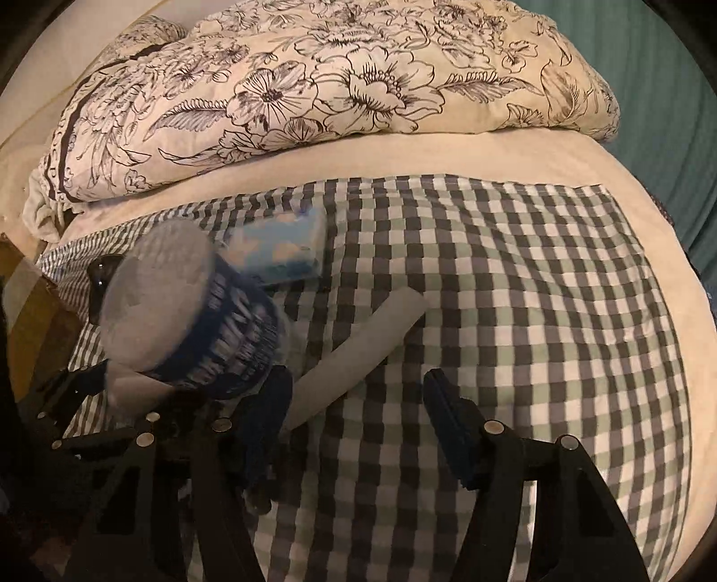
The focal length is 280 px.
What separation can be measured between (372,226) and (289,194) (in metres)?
0.08

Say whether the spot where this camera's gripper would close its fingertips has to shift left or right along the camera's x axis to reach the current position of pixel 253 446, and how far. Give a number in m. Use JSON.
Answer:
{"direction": "left", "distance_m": 0.031}

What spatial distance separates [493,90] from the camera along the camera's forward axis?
0.702ft

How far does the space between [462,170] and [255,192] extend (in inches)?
7.52

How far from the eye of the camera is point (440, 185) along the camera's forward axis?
7.26 inches

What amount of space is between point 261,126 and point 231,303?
0.25m

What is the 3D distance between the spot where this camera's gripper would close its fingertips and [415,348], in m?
0.03

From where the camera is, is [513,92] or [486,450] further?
[513,92]

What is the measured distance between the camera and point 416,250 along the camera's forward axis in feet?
0.52

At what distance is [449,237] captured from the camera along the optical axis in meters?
0.16

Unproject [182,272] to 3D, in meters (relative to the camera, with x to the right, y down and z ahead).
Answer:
(-0.054, -0.009, 0.073)

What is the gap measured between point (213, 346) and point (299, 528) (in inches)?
3.73

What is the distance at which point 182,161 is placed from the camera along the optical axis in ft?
0.86

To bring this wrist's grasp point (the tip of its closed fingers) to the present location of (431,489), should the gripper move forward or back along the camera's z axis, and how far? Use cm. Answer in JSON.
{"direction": "back", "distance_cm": 3.4}

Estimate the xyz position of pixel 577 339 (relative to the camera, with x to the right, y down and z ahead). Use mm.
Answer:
(119, 21, 114)

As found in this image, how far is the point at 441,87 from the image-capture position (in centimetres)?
21.7

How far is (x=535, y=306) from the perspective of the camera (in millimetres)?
128

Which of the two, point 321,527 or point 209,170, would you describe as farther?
point 209,170

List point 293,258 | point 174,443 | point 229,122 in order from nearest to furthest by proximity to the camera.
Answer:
point 174,443 → point 293,258 → point 229,122

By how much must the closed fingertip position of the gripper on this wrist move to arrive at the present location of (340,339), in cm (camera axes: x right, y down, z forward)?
(-1.0, -1.7, 1.3)

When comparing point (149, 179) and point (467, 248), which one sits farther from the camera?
point (149, 179)

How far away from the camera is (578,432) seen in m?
0.09

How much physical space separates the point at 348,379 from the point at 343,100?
263mm

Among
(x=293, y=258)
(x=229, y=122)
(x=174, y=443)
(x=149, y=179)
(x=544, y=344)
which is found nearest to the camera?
(x=174, y=443)

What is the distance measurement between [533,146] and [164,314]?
354mm

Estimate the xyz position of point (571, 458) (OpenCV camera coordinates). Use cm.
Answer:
(5.7, 4.2, 4.8)

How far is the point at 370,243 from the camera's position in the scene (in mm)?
166
